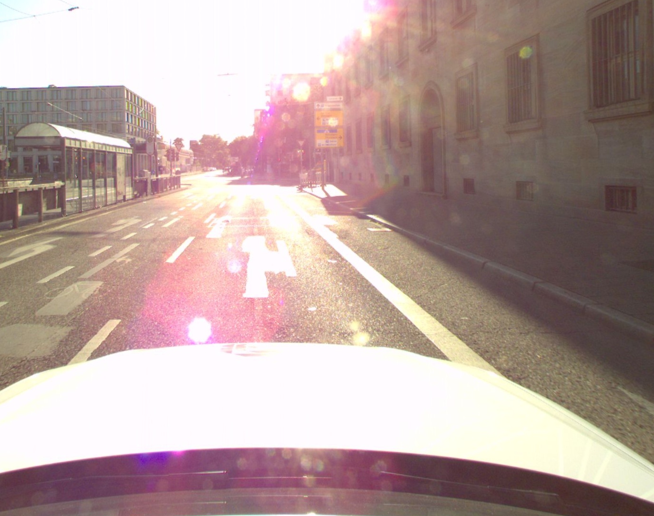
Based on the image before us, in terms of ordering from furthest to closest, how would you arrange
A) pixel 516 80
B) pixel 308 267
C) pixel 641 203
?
pixel 516 80 → pixel 641 203 → pixel 308 267

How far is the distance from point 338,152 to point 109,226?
1232 inches

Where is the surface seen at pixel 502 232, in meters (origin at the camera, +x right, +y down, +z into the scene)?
(3.47, -0.59, 10.20)

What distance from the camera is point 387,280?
6593mm

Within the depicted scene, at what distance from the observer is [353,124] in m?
34.3

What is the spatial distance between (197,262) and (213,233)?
3432 mm

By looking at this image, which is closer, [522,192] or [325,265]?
[325,265]

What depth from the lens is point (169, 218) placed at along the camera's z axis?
13809 mm

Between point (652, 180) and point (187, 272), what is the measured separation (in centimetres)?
884

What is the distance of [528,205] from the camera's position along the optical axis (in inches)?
540

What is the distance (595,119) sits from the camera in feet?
35.5

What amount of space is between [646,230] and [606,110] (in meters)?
2.61

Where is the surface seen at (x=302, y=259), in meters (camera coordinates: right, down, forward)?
(-0.45, 0.01, 7.86)

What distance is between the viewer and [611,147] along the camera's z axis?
34.5 ft

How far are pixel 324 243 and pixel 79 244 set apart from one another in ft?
16.4

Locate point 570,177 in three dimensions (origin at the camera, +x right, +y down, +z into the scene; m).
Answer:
(5.65, -1.97, 11.90)

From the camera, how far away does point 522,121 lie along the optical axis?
43.4 ft

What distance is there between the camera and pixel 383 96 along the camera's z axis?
85.4 feet

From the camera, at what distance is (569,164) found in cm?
1190

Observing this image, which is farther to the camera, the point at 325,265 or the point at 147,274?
the point at 325,265

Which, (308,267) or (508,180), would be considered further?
(508,180)

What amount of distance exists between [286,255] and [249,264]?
1.11 metres

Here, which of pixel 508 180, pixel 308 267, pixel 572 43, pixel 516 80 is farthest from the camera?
pixel 508 180
